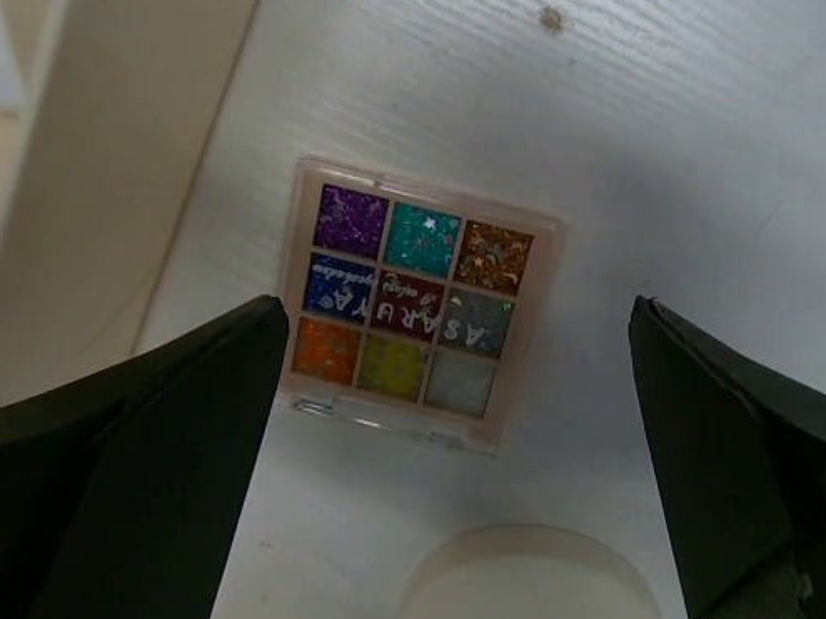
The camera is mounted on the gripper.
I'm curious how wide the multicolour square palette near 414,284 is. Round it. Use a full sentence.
For the multicolour square palette near 414,284, the width is 0.07 m.
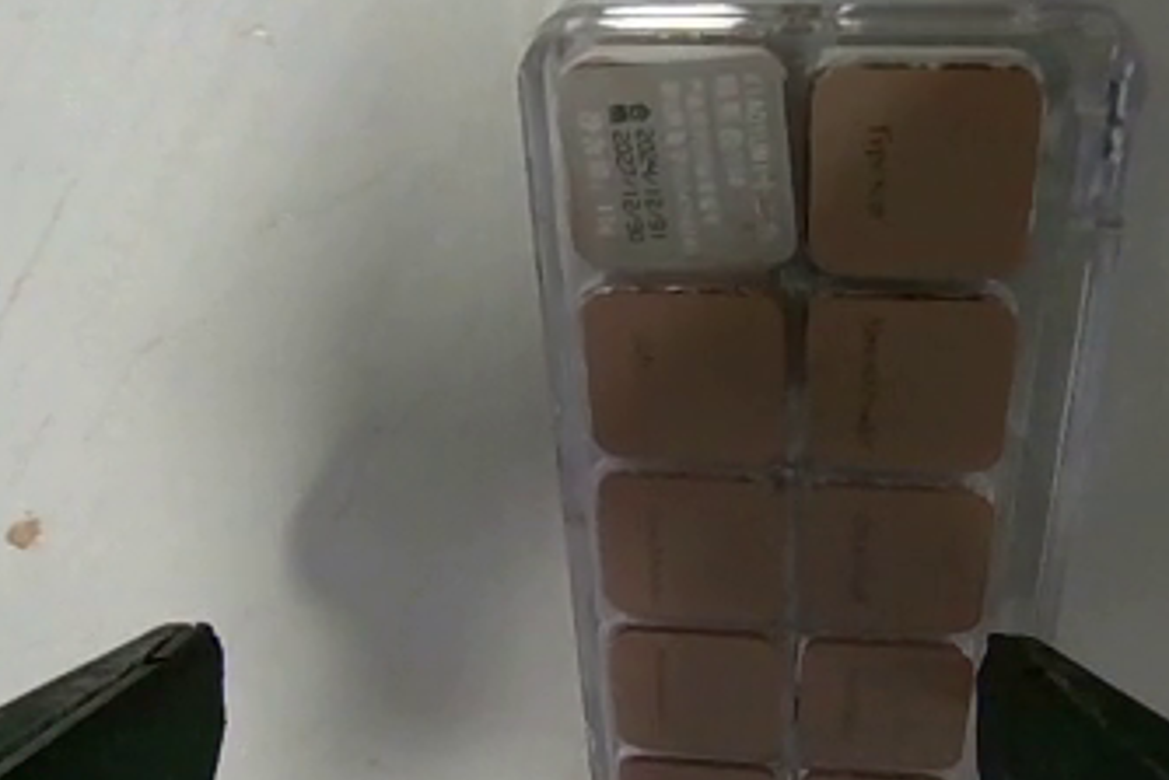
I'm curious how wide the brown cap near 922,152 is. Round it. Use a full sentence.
For the brown cap near 922,152, the width is 0.02 m.
